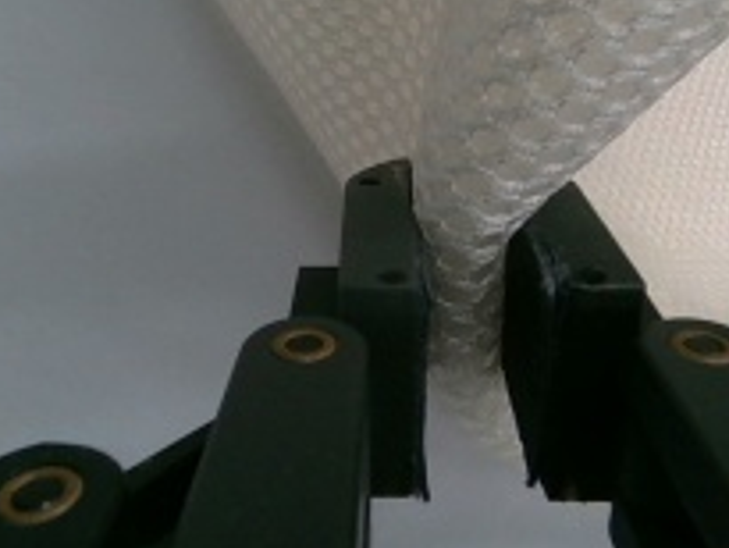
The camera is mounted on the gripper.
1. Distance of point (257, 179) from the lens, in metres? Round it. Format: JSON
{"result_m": 0.17}
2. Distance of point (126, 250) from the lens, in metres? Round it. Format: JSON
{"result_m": 0.15}
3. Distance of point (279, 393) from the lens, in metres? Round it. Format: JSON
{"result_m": 0.07}
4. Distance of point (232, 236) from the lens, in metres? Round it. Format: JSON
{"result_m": 0.16}
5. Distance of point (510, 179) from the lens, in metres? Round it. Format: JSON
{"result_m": 0.09}
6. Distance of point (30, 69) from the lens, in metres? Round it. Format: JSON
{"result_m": 0.15}
